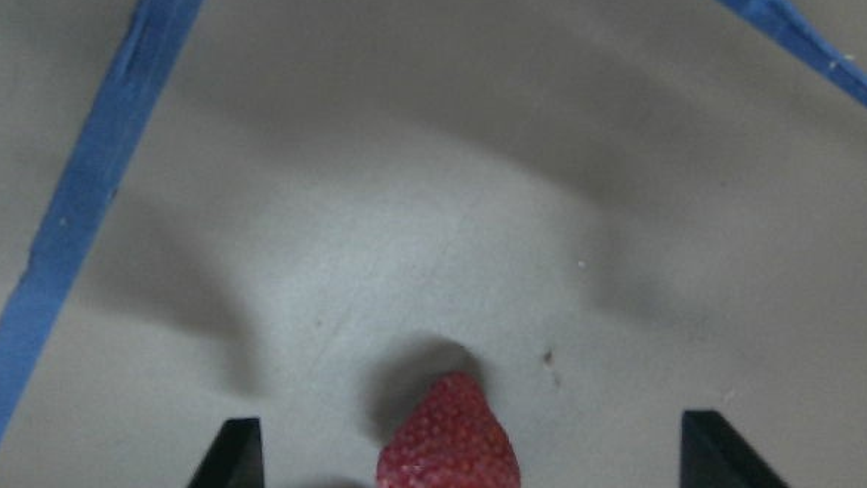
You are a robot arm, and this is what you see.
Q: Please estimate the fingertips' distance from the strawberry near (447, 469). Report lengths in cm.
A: 1.7 cm
